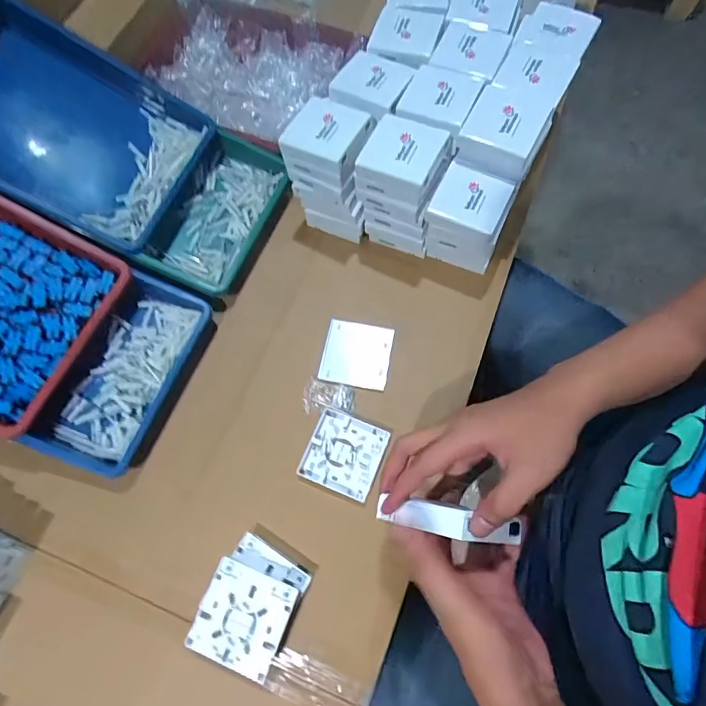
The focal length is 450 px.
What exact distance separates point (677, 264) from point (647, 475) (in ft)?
5.517

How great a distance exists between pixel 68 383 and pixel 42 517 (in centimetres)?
15.9

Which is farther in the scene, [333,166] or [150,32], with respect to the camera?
[150,32]

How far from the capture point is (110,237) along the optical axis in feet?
1.869

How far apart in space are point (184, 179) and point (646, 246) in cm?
160.1

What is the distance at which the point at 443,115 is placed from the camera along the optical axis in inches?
20.89

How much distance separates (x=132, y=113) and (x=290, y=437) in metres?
0.491

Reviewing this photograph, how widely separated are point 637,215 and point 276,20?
137.1 centimetres

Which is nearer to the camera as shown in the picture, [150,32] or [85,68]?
[85,68]

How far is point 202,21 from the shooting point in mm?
745

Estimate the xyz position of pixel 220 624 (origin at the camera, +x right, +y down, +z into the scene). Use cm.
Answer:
(-13.1, 27.0, 44.3)

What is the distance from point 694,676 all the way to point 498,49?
0.652m

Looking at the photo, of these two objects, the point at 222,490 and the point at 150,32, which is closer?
the point at 222,490

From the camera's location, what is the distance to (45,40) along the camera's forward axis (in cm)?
55.4

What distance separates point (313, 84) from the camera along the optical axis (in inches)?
26.88

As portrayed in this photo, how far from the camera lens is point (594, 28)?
0.593m

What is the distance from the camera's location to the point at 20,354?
51.9 cm

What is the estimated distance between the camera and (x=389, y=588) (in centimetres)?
47.4

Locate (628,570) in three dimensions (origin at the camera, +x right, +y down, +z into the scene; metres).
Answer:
(0.182, 0.144, 0.292)

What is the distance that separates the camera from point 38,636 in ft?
1.595

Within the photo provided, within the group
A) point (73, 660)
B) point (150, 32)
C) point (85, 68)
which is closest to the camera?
point (73, 660)

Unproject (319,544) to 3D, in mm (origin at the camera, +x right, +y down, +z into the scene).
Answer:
(-38, 215, 498)

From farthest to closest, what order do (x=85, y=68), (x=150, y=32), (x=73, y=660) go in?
(x=150, y=32), (x=85, y=68), (x=73, y=660)
